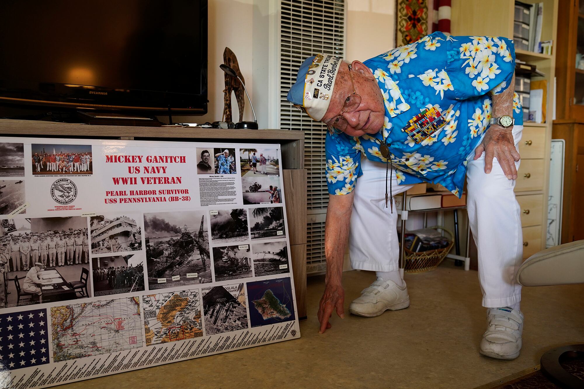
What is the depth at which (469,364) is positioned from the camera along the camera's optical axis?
115cm

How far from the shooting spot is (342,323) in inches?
56.6

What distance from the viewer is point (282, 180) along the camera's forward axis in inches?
53.4

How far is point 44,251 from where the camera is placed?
1.04 meters

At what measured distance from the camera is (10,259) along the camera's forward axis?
3.34ft

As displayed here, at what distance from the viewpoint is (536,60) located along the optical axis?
8.37 feet

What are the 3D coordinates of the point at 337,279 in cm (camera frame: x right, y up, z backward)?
(14, -26, -134)

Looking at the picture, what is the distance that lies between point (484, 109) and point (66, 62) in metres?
1.26

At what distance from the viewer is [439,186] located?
91.3 inches

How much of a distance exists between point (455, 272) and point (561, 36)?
162cm

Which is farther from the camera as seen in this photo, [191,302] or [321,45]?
[321,45]

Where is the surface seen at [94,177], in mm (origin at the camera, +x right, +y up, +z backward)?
(-501, 43, -1106)

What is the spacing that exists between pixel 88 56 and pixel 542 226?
2.47m

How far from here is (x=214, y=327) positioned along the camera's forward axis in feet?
3.90

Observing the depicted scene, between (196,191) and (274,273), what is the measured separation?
0.33 m

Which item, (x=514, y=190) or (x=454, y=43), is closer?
(x=454, y=43)

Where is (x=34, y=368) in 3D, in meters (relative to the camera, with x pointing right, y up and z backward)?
(-0.59, -0.40, -1.00)

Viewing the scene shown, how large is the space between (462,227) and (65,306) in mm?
1967

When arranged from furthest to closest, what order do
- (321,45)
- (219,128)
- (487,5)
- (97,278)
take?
(487,5) > (321,45) > (219,128) > (97,278)

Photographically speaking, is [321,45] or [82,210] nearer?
[82,210]

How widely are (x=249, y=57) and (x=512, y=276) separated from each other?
1369 millimetres

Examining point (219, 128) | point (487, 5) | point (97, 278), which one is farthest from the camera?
point (487, 5)

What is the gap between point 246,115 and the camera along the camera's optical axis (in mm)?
1931
